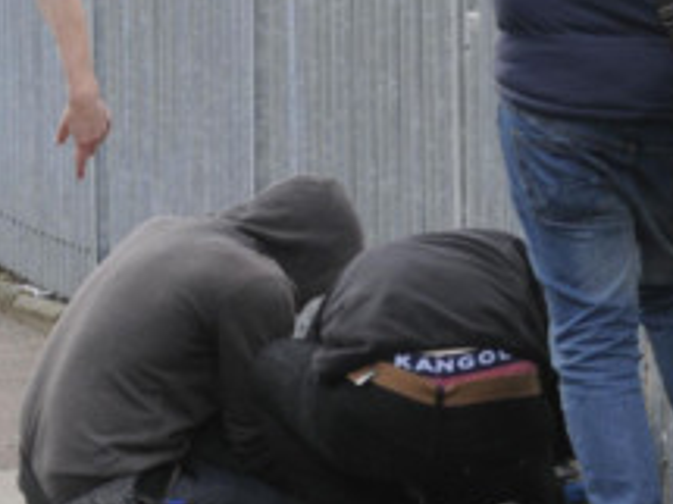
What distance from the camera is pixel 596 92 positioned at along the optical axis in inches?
489

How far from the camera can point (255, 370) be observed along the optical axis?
1375 cm

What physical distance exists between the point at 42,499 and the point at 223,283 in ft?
2.22

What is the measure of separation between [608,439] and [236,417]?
55.5 inches

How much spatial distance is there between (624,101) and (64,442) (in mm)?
1982

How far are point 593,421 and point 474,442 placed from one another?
48cm

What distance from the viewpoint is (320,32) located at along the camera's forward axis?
758 inches

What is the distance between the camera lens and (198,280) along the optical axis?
13.9 m

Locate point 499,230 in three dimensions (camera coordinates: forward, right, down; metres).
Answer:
(14.96, 0.35, -0.05)

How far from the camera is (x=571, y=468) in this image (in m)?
14.1

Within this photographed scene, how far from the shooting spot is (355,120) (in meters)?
18.7

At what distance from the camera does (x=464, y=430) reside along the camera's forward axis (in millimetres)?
13108

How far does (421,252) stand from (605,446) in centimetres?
90

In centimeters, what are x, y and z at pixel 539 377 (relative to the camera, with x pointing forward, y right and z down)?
(1335, 40, 24)

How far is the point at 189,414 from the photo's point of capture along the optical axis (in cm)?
1401

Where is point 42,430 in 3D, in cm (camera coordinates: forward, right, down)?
(1418, -61, 37)

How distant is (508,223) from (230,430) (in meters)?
2.26

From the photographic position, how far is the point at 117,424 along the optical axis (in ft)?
45.5
